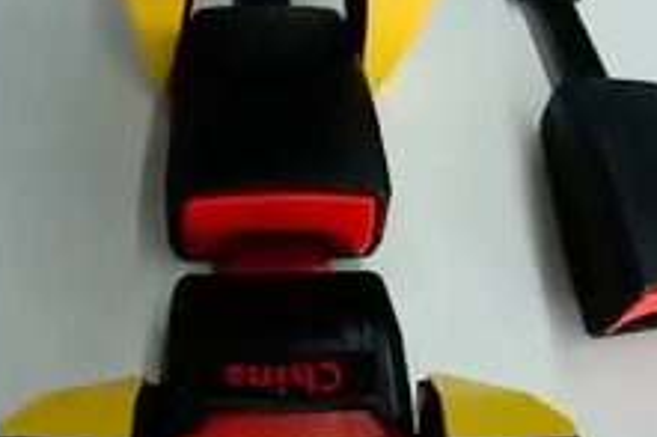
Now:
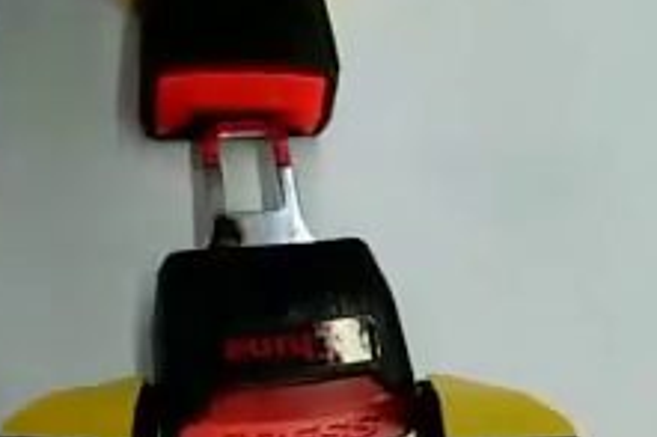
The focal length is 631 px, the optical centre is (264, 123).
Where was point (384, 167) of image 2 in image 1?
out of view
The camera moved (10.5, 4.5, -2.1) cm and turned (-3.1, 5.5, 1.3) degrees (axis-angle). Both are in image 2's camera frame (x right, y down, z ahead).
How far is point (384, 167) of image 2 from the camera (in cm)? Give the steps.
Same point in image 1: out of view, so can't triangulate
Depth by eye ≈ 17.5 cm
